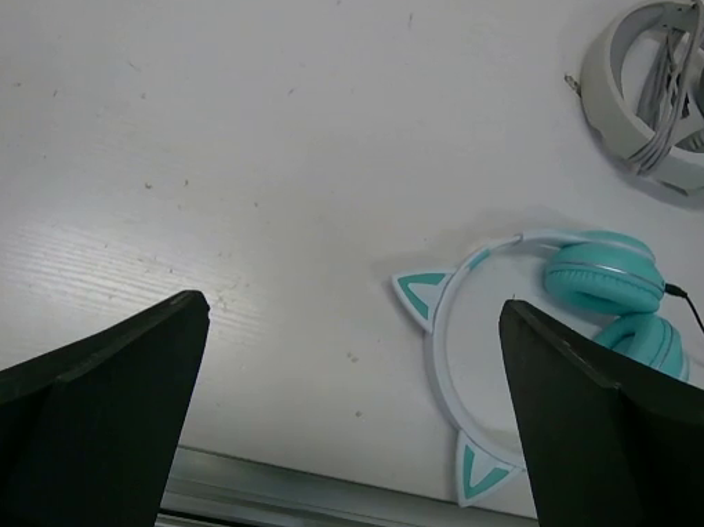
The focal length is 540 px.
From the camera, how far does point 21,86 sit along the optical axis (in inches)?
14.72

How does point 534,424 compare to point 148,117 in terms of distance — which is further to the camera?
point 148,117

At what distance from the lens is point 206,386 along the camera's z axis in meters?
0.372

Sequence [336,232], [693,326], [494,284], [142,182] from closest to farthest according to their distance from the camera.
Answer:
[142,182] < [336,232] < [494,284] < [693,326]

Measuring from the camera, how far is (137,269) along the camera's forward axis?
373 mm

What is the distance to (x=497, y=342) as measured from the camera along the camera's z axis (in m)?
0.435

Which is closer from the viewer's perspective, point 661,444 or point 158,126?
point 661,444

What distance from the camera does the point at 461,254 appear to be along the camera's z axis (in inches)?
17.35

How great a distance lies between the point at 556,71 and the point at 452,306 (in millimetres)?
263

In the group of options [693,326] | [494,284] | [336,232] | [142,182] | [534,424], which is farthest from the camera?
[693,326]

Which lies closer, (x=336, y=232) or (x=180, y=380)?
(x=180, y=380)

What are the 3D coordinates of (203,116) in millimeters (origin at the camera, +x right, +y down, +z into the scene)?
(-110, -110, 404)

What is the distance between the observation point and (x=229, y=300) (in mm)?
386

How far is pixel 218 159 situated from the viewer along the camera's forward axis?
40.2cm

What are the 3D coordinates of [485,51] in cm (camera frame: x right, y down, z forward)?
(12.2, -19.4, 48.5)

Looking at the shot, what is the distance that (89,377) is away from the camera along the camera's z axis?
0.304 ft

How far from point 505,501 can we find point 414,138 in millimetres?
296

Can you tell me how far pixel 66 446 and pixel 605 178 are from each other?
508 millimetres

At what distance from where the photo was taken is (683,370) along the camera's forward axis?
1.287ft

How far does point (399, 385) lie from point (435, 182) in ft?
0.546

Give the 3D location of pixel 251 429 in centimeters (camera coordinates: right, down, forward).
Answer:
(-6.8, 11.3, 37.5)

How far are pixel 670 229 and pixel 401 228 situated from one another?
27.7 cm

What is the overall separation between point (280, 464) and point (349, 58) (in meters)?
0.319
